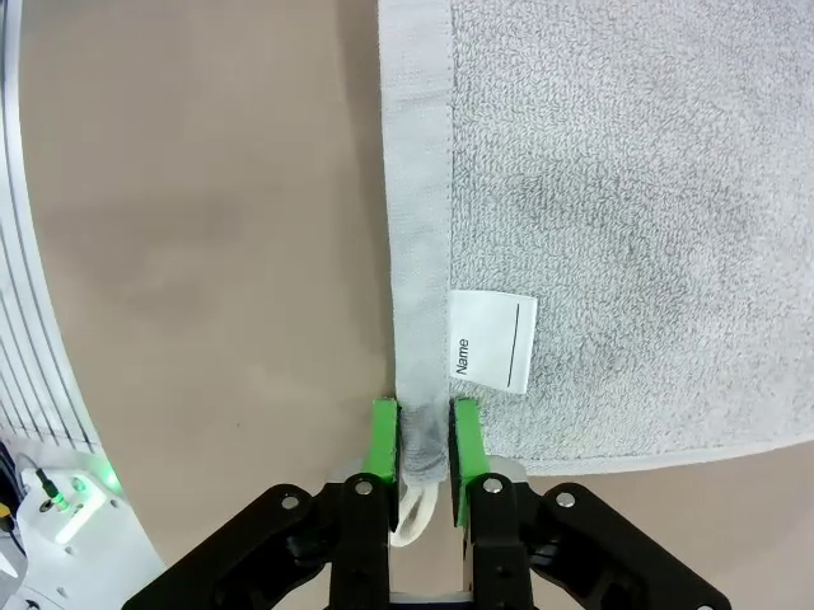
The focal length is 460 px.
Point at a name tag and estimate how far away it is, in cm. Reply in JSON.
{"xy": [492, 342], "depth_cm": 14.0}
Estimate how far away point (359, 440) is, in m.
0.164
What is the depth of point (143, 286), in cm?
14.7
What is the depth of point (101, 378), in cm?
16.6
